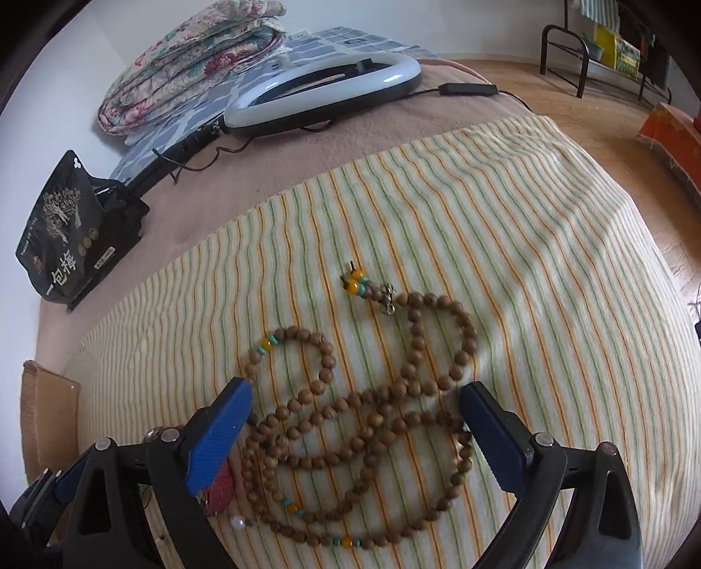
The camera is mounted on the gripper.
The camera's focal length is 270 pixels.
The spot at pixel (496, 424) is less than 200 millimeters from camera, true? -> Yes
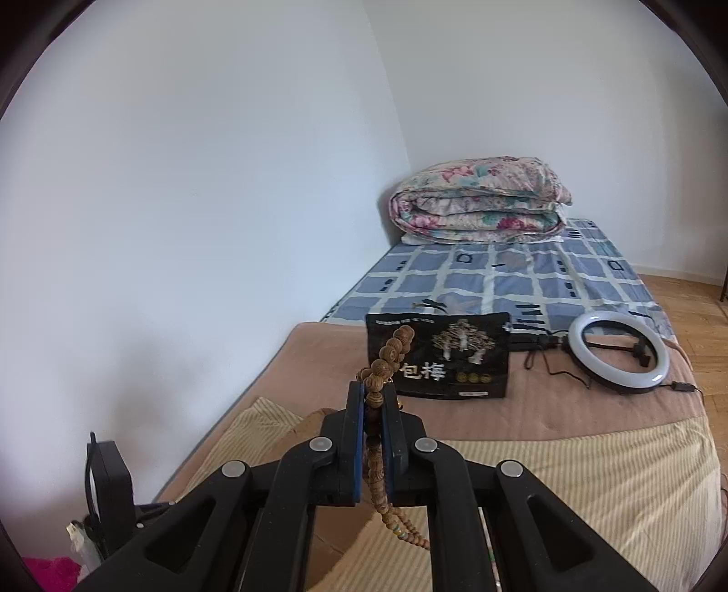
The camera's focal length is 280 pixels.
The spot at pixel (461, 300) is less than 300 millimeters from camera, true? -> No
